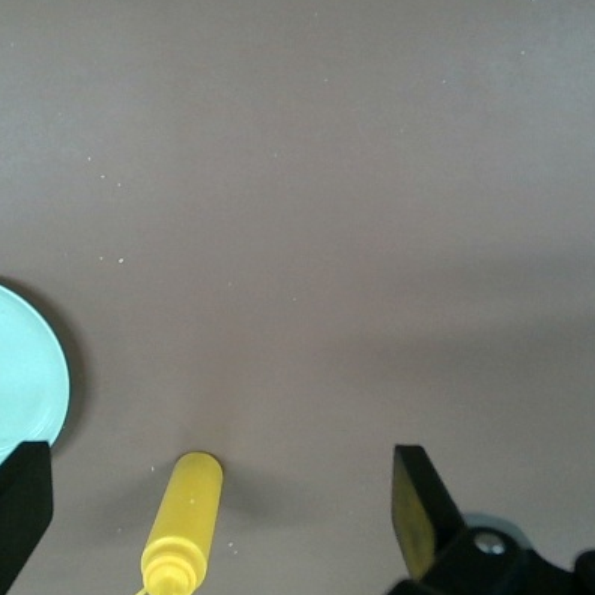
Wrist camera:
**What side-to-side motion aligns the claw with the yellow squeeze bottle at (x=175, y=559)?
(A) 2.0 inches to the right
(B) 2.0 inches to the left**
B

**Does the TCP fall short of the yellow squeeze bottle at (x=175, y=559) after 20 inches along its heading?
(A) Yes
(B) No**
B

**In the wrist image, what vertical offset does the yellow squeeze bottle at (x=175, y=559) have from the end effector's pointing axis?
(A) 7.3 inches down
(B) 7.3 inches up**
A

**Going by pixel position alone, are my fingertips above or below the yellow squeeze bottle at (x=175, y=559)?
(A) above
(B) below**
A

